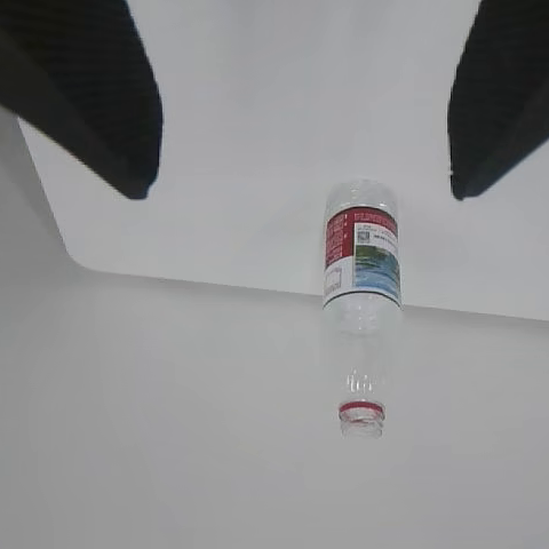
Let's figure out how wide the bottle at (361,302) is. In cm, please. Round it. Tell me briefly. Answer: Maybe 6 cm.
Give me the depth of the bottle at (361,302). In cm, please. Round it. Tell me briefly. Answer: 42 cm.
